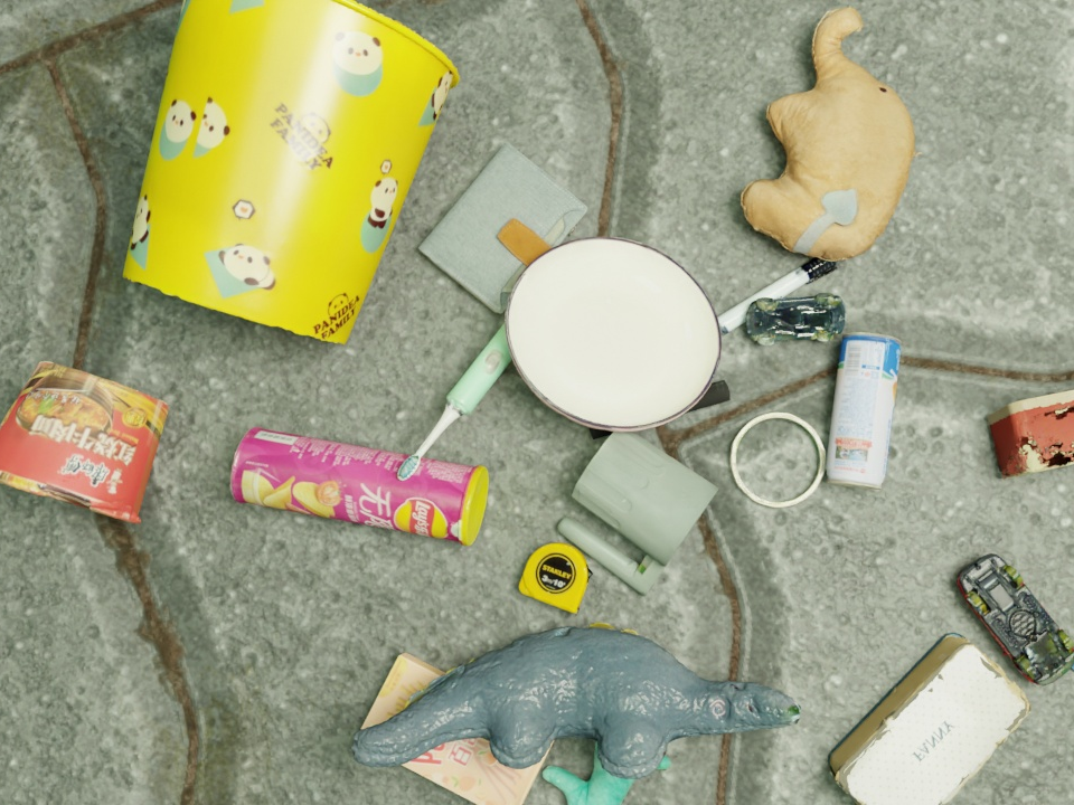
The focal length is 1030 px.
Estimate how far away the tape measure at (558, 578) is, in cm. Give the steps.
Edges: (525, 563), (587, 586)
Physical span ≈ 5.9 cm
Span in pixels = √((587 - 525)² + (586 - 563)²) = 66 px
Depth = focal length × physical span / span in pixels = 1030 × 5.9 / 66 = 92.1 cm
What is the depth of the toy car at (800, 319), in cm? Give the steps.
Edges: (744, 321), (845, 316)
Physical span ≈ 9.1 cm
Span in pixels = √((845 - 744)² + (321 - 316)²) = 101 px
Depth = focal length × physical span / span in pixels = 1030 × 9.1 / 101 = 92.8 cm
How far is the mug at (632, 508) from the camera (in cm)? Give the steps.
Edges: (668, 455), (596, 561)
Physical span ≈ 11.3 cm
Span in pixels = √((668 - 596)² + (561 - 455)²) = 128 px
Depth = focal length × physical span / span in pixels = 1030 × 11.3 / 128 = 90.9 cm
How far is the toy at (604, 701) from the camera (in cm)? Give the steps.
Edges: (411, 701), (799, 718)
Physical span ≈ 32.3 cm
Span in pixels = √((799 - 411)² + (718 - 701)²) = 388 px
Depth = focal length × physical span / span in pixels = 1030 × 32.3 / 388 = 85.7 cm
